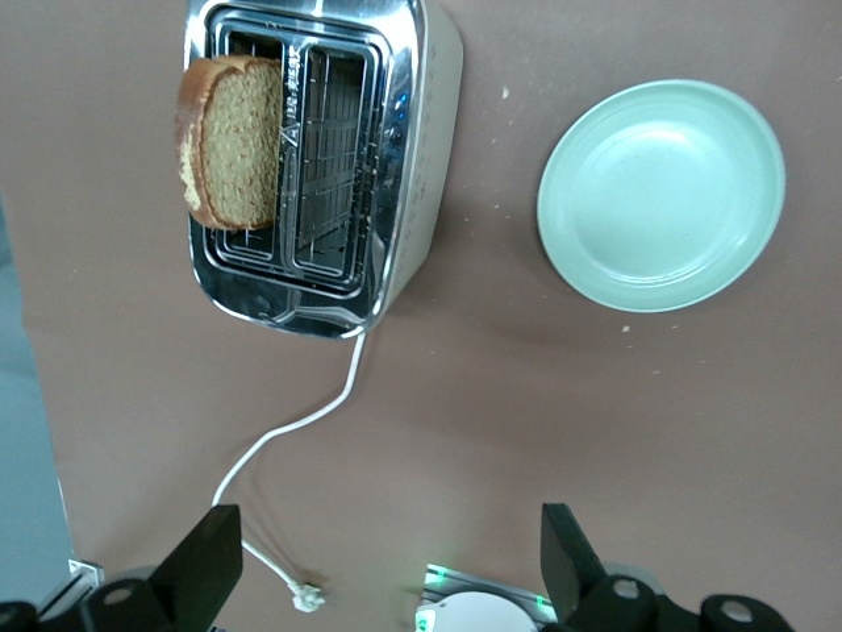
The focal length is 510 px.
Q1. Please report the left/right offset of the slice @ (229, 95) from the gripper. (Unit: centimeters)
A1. left by 10.3 cm

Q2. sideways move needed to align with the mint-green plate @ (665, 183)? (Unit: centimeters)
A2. right by 22.2 cm

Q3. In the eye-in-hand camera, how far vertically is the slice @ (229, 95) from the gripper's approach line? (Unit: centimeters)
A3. up by 18.1 cm

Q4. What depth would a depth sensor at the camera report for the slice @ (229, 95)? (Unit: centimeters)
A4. 29.3 cm

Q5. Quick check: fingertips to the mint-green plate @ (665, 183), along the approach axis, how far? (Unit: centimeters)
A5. 30.0 cm

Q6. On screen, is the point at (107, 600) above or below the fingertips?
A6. below

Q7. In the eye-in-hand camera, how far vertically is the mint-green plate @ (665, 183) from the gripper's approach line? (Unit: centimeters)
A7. up by 15.9 cm

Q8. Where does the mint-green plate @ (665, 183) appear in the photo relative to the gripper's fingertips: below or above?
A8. above

